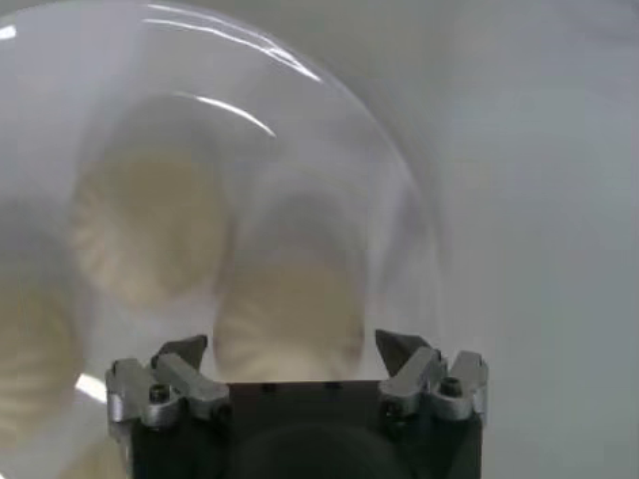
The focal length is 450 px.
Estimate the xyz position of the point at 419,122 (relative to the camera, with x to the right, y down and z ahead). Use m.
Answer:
(0.060, -0.070, 0.277)

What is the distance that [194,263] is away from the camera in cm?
23.7

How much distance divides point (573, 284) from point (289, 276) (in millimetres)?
185

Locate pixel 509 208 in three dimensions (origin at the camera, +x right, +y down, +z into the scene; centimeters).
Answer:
(11.7, -1.9, 28.8)

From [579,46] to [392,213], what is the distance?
0.581 feet

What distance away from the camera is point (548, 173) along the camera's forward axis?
0.30 metres

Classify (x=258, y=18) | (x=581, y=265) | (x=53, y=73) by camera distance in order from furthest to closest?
(x=581, y=265)
(x=258, y=18)
(x=53, y=73)

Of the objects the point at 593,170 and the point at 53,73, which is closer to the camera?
the point at 53,73

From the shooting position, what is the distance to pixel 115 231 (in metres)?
0.23

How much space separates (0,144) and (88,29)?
0.07m

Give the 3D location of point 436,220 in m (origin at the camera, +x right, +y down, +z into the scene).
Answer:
(0.069, -0.011, 0.276)

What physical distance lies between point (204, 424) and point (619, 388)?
0.916 feet

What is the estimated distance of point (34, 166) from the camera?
0.722 feet

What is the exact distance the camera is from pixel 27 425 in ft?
0.69

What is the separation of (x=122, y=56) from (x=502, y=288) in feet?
0.84

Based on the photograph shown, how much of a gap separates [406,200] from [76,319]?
0.19 meters

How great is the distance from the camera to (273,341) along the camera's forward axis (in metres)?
0.25

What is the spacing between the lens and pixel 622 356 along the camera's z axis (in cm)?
30.1

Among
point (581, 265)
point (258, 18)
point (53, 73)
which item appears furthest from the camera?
point (581, 265)

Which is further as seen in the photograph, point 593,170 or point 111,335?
point 593,170

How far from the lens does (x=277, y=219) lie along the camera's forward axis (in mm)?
249

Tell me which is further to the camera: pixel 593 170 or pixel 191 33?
pixel 593 170

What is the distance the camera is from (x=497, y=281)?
0.928 feet
